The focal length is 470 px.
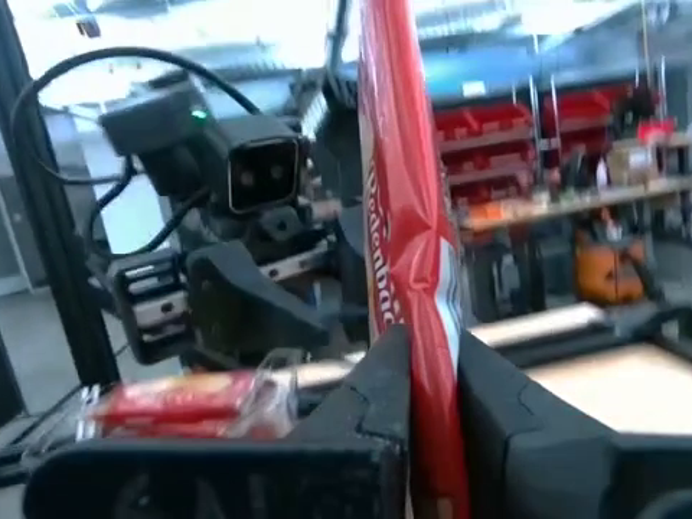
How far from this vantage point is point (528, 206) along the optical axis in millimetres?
2898

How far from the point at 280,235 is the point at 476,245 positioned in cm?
280.8

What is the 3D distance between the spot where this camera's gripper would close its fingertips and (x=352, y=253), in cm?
15.4

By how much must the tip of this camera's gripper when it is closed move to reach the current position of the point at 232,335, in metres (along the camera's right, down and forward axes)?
(-0.072, 0.019, 0.125)

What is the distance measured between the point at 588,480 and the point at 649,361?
657mm

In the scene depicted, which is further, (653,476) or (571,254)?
(571,254)

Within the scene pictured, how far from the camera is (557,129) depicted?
3.703 meters

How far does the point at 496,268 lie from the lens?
264.5 cm

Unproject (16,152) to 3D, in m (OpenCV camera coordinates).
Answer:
(-0.355, -0.116, 0.517)

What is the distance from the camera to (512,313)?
2666 mm

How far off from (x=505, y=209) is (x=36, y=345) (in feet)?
12.054

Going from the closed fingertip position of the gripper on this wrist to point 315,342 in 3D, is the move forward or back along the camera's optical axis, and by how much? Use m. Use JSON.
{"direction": "forward", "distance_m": 0.094}

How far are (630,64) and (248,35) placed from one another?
129.88 inches

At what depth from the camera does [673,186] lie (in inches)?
110.12

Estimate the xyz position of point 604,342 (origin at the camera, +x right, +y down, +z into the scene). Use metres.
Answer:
(0.353, 0.113, 0.615)

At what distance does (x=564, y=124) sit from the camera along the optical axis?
12.087ft

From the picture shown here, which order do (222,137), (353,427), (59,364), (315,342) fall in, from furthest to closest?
(59,364) > (222,137) > (315,342) > (353,427)

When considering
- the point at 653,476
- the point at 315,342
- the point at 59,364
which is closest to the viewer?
the point at 653,476

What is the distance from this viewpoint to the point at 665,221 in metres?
3.146

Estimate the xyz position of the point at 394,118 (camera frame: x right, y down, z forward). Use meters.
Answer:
(0.010, -0.029, 0.097)

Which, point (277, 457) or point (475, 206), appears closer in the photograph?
point (277, 457)

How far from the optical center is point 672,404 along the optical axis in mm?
477

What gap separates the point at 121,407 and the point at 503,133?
3.775 metres

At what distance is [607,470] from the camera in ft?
0.118

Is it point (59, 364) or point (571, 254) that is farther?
point (59, 364)

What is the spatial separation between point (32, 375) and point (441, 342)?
395.5 cm

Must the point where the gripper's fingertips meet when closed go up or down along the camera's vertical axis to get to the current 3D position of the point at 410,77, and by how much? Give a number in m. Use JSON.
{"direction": "up", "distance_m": 0.057}
